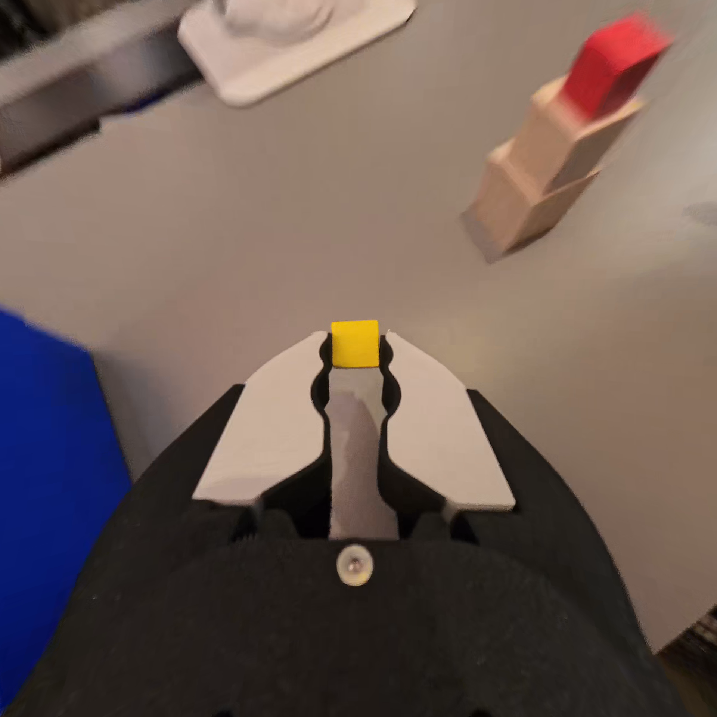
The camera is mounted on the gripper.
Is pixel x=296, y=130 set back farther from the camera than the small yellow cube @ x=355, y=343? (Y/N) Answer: Y
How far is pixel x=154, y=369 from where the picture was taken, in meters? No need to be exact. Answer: 0.23 m
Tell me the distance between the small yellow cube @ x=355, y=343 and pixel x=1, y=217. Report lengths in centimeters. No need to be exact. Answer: 39 cm
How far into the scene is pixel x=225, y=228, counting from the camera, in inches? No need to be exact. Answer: 10 in
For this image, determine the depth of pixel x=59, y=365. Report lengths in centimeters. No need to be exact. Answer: 20 cm
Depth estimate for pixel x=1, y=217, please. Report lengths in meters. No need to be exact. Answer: 0.29 m
